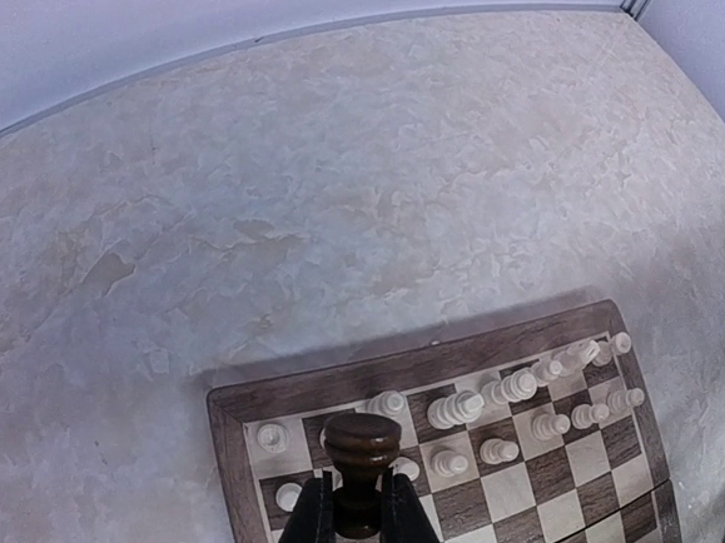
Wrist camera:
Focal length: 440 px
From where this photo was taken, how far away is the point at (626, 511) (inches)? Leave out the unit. 9.0
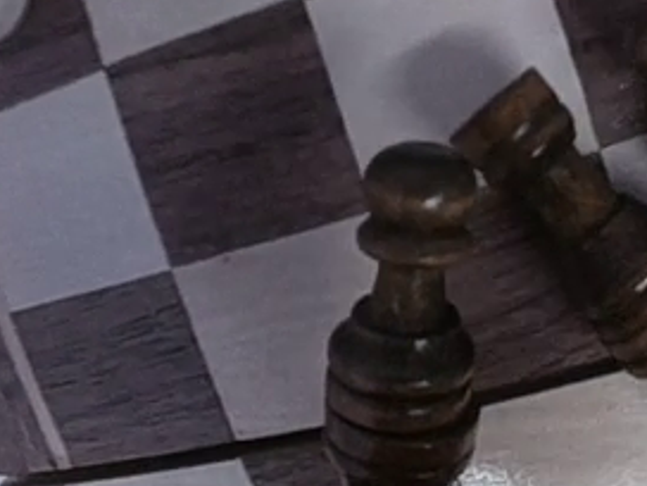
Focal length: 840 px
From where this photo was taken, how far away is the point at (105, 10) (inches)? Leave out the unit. 4.4
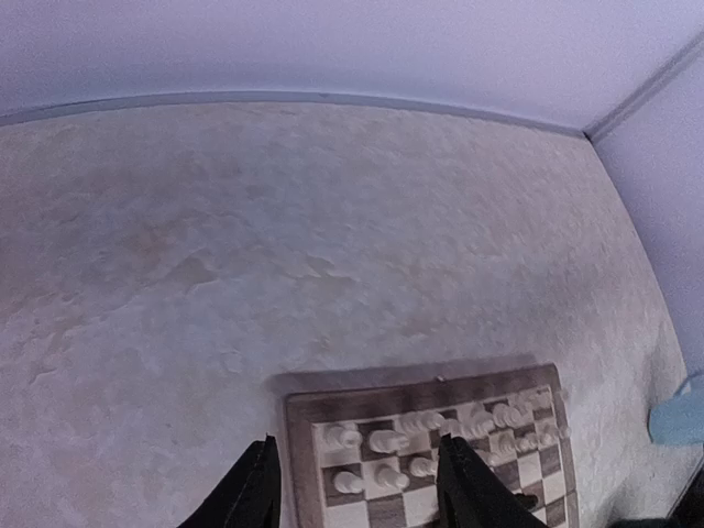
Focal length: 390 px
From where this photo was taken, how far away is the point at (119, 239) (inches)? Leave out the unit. 11.1
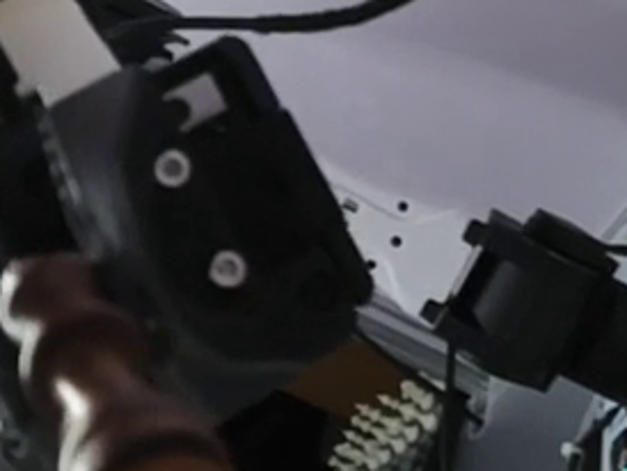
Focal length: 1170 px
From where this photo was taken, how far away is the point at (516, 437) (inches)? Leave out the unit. 33.2
